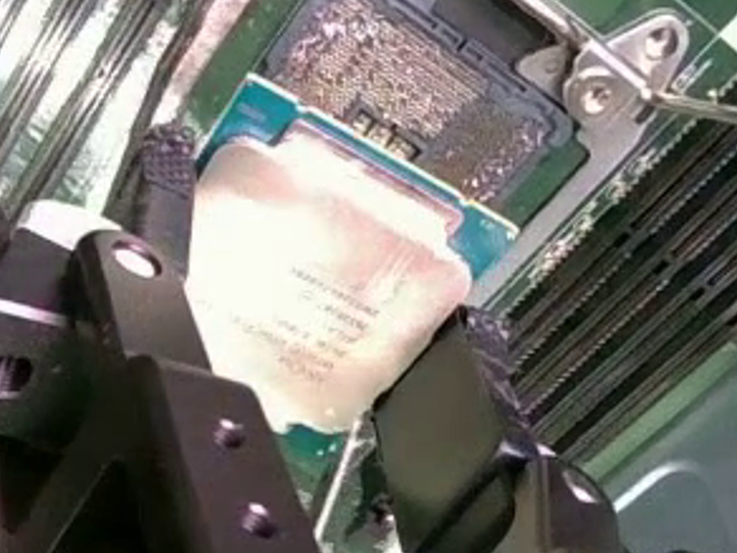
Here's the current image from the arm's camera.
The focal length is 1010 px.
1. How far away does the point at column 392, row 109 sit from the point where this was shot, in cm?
17.8
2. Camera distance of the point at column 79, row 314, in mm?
103
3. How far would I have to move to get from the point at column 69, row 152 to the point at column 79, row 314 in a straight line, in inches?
3.3
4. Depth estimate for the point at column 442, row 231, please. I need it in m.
0.148
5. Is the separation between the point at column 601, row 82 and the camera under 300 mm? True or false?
True
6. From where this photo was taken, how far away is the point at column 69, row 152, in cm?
17.8
